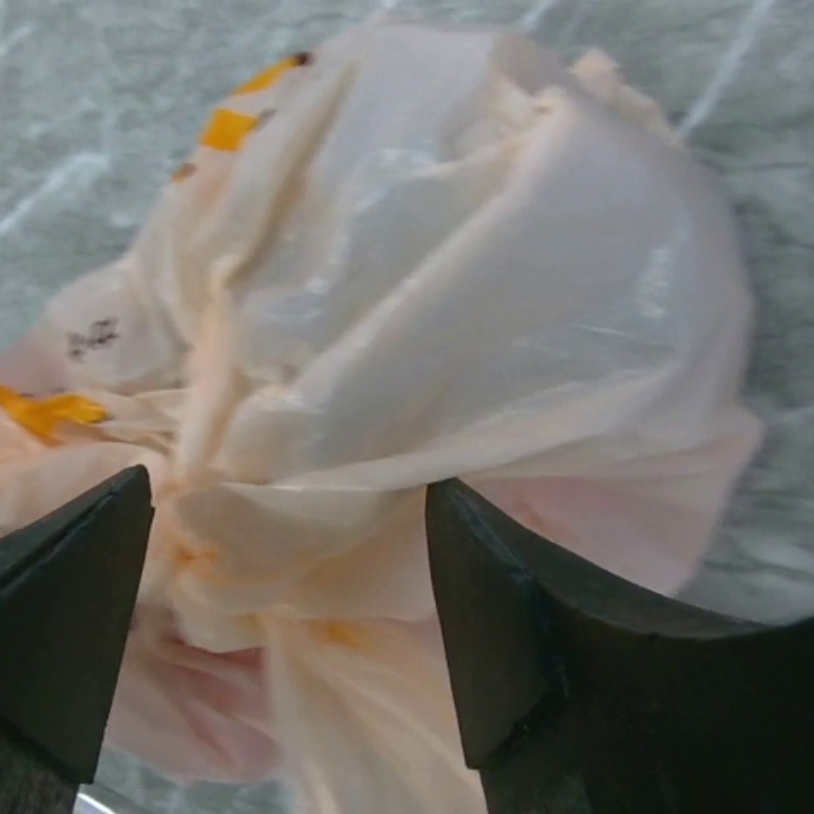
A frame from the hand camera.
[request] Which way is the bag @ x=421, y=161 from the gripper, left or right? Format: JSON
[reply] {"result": "right"}
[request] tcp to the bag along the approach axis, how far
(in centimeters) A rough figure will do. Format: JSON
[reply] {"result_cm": 5}
